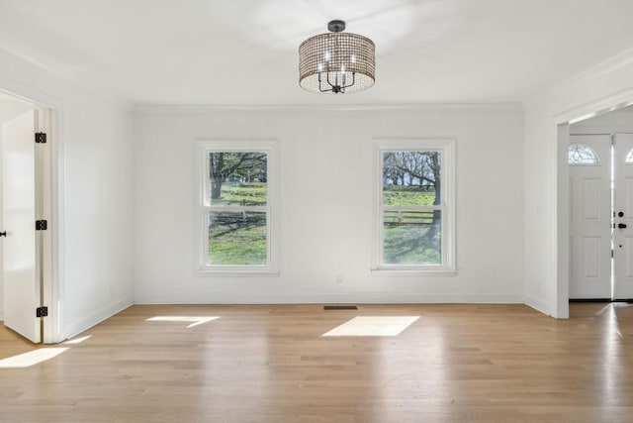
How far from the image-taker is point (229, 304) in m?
4.94

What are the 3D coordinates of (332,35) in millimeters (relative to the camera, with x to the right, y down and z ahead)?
(108, -1170, 2588)

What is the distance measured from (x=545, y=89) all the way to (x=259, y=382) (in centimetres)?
420

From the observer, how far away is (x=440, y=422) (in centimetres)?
225

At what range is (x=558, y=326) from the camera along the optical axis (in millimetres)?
4020

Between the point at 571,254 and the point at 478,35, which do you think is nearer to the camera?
the point at 478,35

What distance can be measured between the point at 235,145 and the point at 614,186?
16.1 feet

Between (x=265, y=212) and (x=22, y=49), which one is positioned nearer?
(x=22, y=49)

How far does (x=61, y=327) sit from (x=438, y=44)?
162 inches

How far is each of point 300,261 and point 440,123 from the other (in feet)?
8.22

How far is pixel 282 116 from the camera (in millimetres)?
4969

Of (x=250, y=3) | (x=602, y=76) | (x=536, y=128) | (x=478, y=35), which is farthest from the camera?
(x=536, y=128)

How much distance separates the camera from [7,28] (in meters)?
2.69

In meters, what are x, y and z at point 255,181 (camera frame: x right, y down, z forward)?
(-0.79, -0.39, 5.06)

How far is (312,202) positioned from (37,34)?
315 cm

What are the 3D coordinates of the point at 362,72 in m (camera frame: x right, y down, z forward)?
(0.31, -0.94, 2.63)

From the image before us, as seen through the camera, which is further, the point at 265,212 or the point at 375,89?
the point at 265,212

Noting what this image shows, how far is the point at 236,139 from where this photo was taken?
196 inches

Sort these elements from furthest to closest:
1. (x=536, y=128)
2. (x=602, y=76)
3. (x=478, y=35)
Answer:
(x=536, y=128)
(x=602, y=76)
(x=478, y=35)

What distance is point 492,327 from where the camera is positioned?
13.1ft

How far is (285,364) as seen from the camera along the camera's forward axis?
3078 mm

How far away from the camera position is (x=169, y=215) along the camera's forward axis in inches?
196

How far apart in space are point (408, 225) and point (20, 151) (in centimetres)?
432
